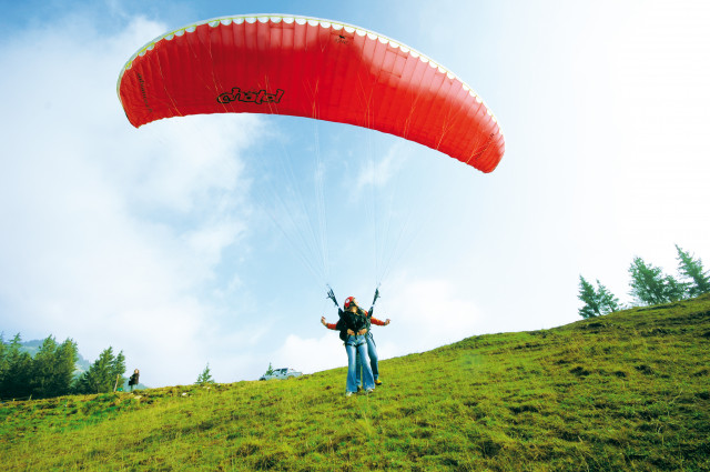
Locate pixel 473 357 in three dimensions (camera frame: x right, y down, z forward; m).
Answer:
(4.30, 4.40, 11.67)

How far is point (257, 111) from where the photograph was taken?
27.0ft

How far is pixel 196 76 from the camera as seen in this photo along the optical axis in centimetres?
723

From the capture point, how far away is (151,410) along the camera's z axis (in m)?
10.2

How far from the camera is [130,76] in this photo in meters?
7.25

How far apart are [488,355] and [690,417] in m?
7.58

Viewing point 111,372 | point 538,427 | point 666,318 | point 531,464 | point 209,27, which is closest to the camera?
point 531,464

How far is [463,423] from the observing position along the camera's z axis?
16.0ft

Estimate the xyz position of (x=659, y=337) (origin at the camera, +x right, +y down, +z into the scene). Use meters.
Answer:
(9.20, 3.05, 9.70)

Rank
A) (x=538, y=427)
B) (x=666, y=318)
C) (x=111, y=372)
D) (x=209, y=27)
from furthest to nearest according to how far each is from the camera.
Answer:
1. (x=111, y=372)
2. (x=666, y=318)
3. (x=209, y=27)
4. (x=538, y=427)

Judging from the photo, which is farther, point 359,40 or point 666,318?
point 666,318

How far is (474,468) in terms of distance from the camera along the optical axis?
359cm

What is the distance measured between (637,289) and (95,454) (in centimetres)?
5332

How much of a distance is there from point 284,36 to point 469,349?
1360 centimetres

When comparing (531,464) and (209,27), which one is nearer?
(531,464)

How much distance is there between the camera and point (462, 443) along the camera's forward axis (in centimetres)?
419

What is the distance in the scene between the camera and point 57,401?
12.3 metres

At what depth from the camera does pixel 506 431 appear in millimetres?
4430

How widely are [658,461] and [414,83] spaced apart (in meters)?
7.70

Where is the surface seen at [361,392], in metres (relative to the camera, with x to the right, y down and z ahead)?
(0.14, 3.68, 7.56)

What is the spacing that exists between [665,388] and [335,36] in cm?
895

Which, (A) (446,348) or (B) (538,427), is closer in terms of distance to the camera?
(B) (538,427)

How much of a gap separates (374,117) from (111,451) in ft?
30.0
